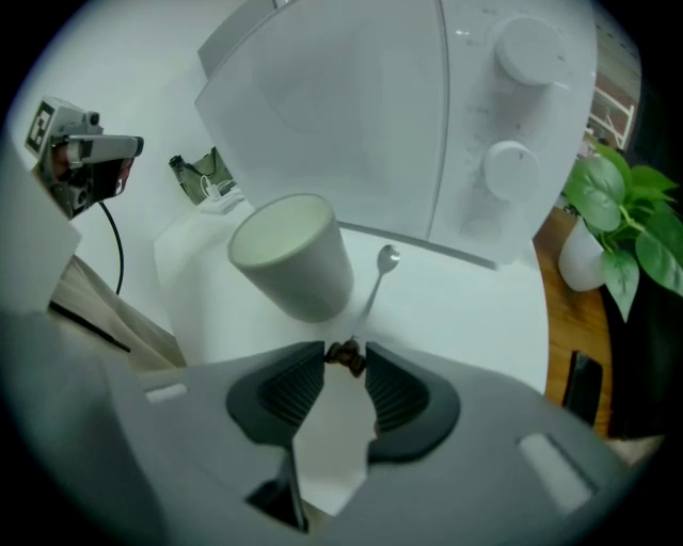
[request] What's the camera's distance to the cup located at [290, 256], in inches?
[reply] 3.4 inches.
[request] Quick one: depth of pixel [223, 321], in inches?
[reply] 6.6 inches.
[request] From where the camera sits, does pixel [462, 159] lie nearer than the slim silver spoon?
[reply] Yes.
